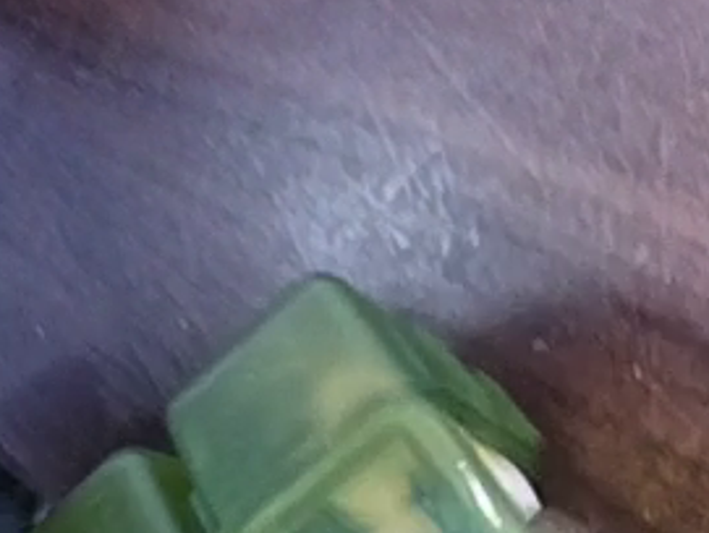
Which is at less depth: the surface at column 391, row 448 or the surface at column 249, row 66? surface at column 391, row 448
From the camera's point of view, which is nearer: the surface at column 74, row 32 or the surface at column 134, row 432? surface at column 134, row 432
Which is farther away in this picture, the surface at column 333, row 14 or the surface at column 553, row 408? surface at column 333, row 14
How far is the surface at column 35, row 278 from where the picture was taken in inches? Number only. 6.1
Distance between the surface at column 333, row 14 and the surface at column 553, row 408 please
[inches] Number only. 2.9
